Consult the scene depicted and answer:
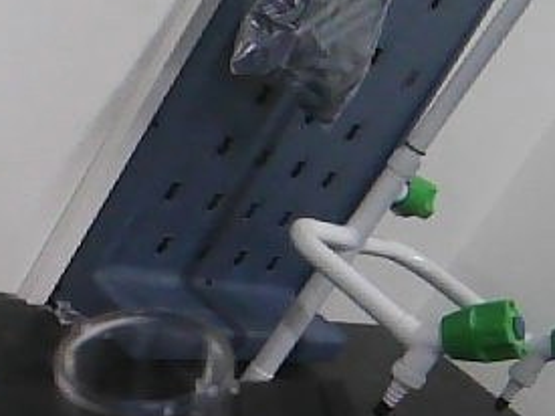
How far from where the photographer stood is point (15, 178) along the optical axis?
776mm

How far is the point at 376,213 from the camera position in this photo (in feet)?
2.938

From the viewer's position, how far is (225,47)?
83.1 centimetres

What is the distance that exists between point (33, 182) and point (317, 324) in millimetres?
451

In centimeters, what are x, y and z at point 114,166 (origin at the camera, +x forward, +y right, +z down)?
(83.5, -13.9, -3.5)

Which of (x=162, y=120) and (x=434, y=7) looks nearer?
(x=162, y=120)

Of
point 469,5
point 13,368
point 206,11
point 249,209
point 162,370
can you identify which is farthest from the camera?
point 469,5

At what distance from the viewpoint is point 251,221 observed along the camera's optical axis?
3.333 ft

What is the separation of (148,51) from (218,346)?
0.713 m

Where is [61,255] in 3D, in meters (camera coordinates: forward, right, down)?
(0.851, -0.188, 0.042)

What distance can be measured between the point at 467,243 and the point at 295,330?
653mm

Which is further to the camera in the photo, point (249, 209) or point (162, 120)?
point (249, 209)

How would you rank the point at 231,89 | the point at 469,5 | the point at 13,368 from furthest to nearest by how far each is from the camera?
the point at 469,5 → the point at 231,89 → the point at 13,368

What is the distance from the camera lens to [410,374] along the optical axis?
0.736 metres

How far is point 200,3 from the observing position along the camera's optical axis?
31.43 inches

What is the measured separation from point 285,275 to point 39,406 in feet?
3.403

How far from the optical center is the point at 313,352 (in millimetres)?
1101

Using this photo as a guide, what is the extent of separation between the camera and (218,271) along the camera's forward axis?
3.364ft

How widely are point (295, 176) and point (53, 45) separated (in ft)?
1.203

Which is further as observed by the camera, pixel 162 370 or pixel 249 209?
pixel 249 209

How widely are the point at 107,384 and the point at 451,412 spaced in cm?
121.8

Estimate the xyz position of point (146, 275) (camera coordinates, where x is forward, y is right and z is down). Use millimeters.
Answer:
(919, -123, 64)

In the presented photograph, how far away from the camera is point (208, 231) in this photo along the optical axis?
0.970 meters
